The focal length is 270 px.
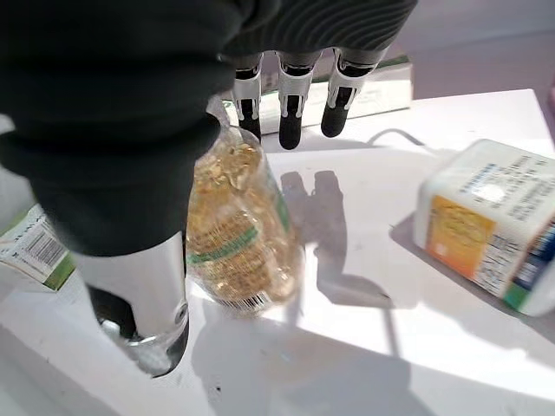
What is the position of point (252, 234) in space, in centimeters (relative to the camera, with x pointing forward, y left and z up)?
(10.7, 0.8, -1.0)

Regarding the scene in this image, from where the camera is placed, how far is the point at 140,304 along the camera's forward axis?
67mm

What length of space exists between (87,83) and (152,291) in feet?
0.156

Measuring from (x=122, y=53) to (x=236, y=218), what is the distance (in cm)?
6.7

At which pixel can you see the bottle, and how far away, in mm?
(238, 225), 101 mm

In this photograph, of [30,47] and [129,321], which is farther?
[129,321]

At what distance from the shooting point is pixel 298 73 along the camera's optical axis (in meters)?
0.115

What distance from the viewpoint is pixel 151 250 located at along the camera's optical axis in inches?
2.39

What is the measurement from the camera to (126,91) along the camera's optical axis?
1.62 inches

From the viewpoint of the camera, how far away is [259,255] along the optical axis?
4.45 inches

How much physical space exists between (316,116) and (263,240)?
0.140 meters

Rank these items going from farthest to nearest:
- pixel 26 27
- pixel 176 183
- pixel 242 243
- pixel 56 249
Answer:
pixel 56 249 > pixel 242 243 > pixel 176 183 > pixel 26 27

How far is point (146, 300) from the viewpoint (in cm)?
6.7

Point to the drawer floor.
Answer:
(373, 287)

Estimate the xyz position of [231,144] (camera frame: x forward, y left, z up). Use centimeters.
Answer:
(9.8, 1.6, 2.4)

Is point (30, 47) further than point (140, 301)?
No

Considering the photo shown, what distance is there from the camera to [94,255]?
5.8 centimetres

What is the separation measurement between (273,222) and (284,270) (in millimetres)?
28

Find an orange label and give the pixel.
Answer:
(486, 225)

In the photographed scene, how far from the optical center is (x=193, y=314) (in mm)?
138
